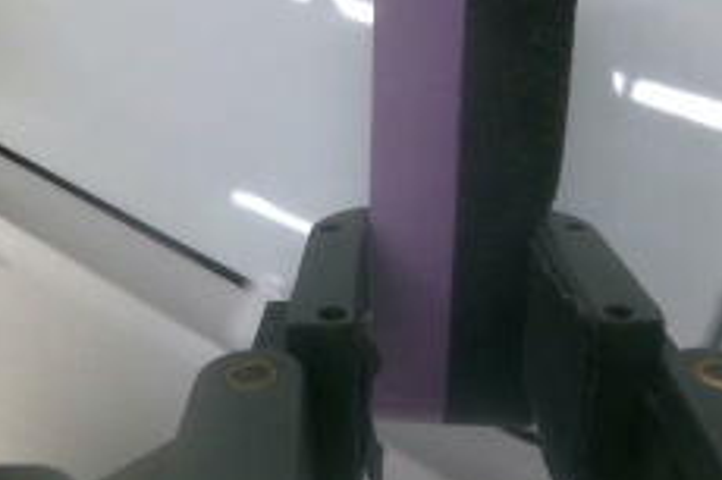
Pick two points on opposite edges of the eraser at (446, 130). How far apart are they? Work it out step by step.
Physical size ≈ 3.2 cm
Edge pixels: (373, 125), (564, 139)
Size in the image = √((564 - 373)² + (139 - 125)²) = 192 px
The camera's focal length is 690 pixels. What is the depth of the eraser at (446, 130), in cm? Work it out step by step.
Distance = focal length · physical size / size in the image = 690 · 3.2 / 192 = 11.5 cm
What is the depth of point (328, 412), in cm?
8.2
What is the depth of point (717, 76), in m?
0.158
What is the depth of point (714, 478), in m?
0.063
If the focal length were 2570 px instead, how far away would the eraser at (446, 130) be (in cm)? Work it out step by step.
Distance = focal length · physical size / size in the image = 2570 · 3.2 / 192 = 42.8 cm
